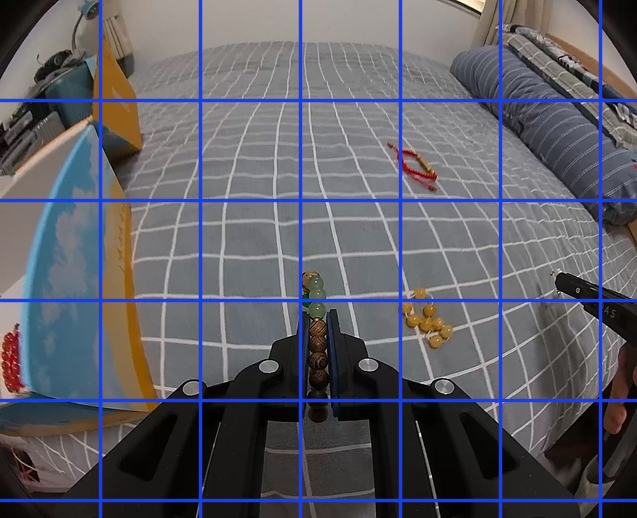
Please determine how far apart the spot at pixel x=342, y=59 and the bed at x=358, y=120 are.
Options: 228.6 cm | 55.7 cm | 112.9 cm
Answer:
55.7 cm
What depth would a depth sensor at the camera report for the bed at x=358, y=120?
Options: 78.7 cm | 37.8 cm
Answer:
37.8 cm
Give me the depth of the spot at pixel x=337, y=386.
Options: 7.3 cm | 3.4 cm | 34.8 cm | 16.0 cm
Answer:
7.3 cm
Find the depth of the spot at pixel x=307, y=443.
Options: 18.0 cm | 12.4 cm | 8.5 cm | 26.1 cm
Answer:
12.4 cm
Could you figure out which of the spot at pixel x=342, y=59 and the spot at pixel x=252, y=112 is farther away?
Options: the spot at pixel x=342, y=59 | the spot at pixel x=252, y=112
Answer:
the spot at pixel x=342, y=59
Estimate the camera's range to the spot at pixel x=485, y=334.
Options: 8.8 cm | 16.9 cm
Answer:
16.9 cm
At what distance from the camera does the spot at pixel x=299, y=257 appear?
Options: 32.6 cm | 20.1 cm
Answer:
20.1 cm
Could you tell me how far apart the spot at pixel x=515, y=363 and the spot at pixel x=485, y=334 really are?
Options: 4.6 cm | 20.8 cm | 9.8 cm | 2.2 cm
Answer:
4.6 cm
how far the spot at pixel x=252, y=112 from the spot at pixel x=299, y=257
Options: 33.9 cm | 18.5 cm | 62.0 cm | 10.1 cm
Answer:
33.9 cm
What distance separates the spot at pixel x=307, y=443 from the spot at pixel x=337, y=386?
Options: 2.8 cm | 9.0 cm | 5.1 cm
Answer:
9.0 cm
